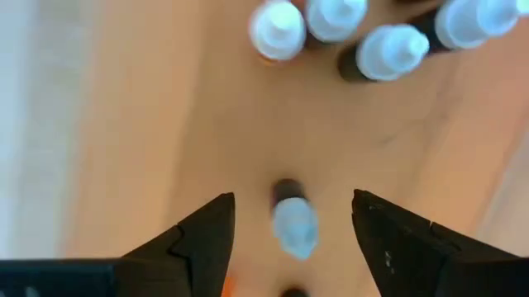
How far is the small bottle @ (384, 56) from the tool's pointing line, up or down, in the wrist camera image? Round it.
Up: 5 cm.
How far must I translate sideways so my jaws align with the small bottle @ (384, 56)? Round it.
Right: 3 cm.
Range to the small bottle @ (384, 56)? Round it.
8 cm.
